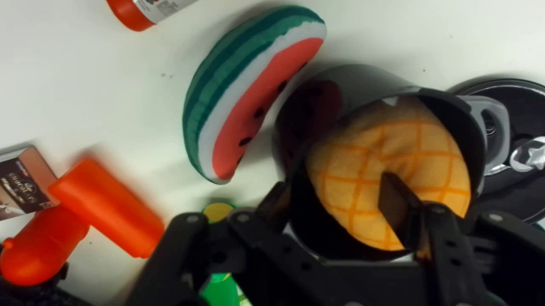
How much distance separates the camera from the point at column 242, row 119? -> around 191 mm
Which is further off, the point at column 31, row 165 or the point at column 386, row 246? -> the point at column 31, row 165
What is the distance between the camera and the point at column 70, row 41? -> around 211 mm
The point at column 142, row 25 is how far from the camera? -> around 186 mm
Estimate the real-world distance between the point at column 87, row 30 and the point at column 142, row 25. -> around 51 mm
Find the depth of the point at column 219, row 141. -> around 196 mm
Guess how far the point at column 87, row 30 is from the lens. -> around 208 mm
